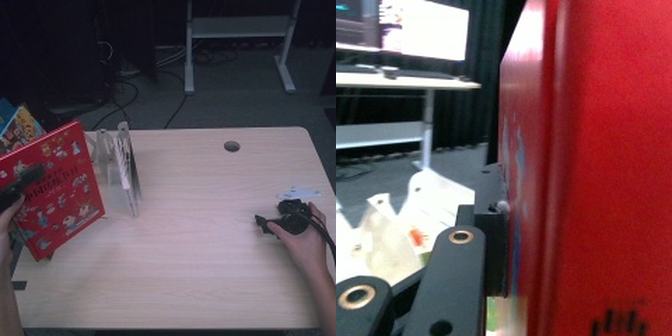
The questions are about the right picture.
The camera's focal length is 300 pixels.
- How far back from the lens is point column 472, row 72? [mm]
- 2510 mm
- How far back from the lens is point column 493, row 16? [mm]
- 2437 mm
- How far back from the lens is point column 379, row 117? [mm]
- 2061 mm
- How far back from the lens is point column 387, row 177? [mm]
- 2195 mm
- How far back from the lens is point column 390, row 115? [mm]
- 2117 mm
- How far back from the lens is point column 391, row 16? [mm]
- 1807 mm
